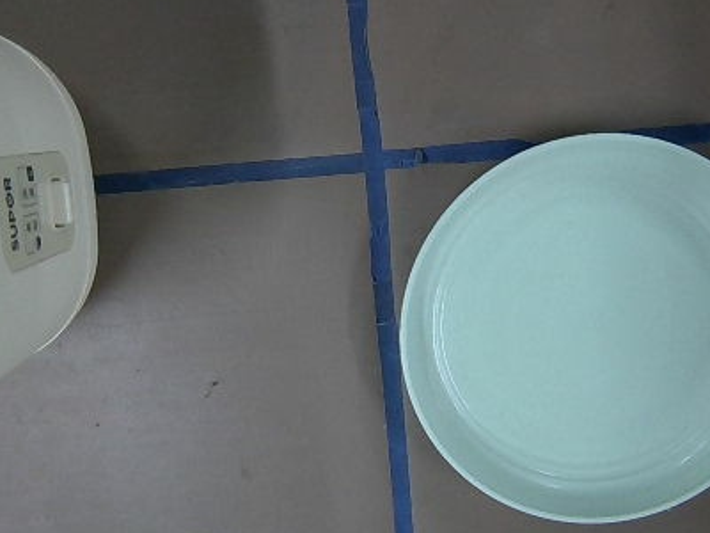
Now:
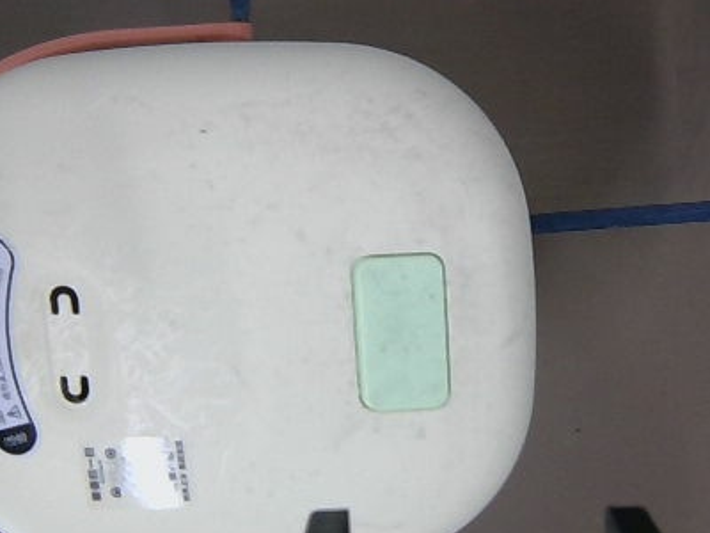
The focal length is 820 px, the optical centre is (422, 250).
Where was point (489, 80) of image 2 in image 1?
[101, 37]
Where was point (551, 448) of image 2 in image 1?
[189, 400]
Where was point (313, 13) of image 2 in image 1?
out of view
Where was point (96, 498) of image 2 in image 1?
out of view
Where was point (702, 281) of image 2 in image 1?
[324, 234]
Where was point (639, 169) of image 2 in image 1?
[255, 124]
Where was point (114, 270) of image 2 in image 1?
out of view
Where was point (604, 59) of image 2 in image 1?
[212, 16]
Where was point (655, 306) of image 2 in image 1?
[281, 259]
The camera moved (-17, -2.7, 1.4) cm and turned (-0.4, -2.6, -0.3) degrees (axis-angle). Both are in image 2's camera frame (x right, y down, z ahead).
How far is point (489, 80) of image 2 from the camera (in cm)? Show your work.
Match in image 1: (101, 37)
Lens distortion: small
Without the rotation = (101, 37) rotated by (0.4, 2.6, 0.3) degrees = (144, 33)
Parallax in x = 144 − 489 = -345 px
Pixels from centre = 144 − 422 = -278 px
Depth = (focal length × move right − pixels from centre × move ahead) / parallax = (820 × (-17) − (-278) × 1.4) / (-345) = (-13940 − (-389.2)) / (-345) = -13550.8 / (-345) = 39.3 cm
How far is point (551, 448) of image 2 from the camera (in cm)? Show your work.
Match in image 1: (189, 400)
Lens distortion: small
Without the rotation = (189, 400) rotated by (0.4, 2.6, 0.3) degrees = (228, 391)
Parallax in x = 228 − 551 = -323 px
Pixels from centre = 228 − 422 = -194 px
Depth = (focal length × move right − pixels from centre × move ahead) / parallax = (820 × (-17) − (-194) × 1.4) / (-323) = (-13940 − (-271.6)) / (-323) = -13668.4 / (-323) = 42.3 cm
